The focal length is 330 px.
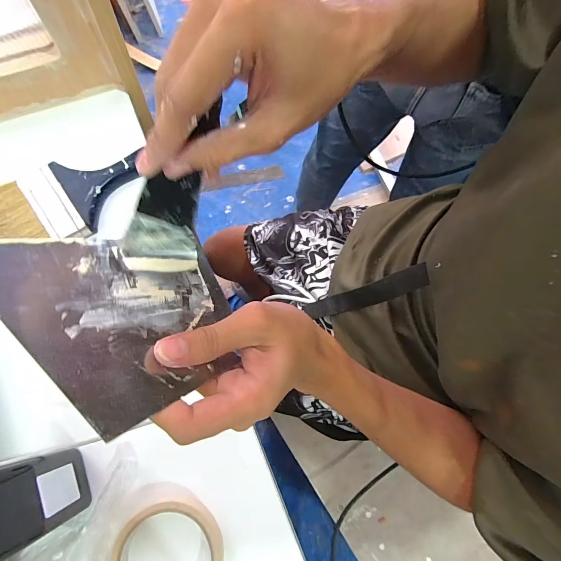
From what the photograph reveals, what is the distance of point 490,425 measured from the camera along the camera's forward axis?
0.272 meters

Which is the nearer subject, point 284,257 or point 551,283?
point 551,283

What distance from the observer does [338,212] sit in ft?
1.761

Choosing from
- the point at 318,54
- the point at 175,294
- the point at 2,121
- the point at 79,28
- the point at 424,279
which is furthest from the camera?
the point at 2,121

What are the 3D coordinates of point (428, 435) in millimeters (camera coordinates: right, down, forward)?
(118, 127, 266)

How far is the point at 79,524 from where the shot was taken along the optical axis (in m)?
0.275

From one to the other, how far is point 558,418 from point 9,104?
1.994 feet

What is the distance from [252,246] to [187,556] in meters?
0.451

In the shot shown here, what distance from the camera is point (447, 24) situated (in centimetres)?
27.0

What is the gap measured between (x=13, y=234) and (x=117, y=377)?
1.010 feet

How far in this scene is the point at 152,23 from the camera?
60.86 inches

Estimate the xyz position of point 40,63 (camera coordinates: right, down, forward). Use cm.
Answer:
(-26.9, -23.9, 38.1)

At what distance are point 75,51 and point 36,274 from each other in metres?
0.368

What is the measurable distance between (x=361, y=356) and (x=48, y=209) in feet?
1.290

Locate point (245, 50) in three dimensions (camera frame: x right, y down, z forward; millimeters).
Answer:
(-16, -96, 150)

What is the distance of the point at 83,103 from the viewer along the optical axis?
42.6 centimetres

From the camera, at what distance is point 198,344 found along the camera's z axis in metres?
0.172

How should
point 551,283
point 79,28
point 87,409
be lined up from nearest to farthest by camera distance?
point 87,409 < point 551,283 < point 79,28

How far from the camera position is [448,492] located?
28.3 centimetres

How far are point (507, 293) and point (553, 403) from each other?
0.076 meters

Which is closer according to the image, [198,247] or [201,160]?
[201,160]

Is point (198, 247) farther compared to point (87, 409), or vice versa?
point (198, 247)

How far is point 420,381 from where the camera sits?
36.1 cm
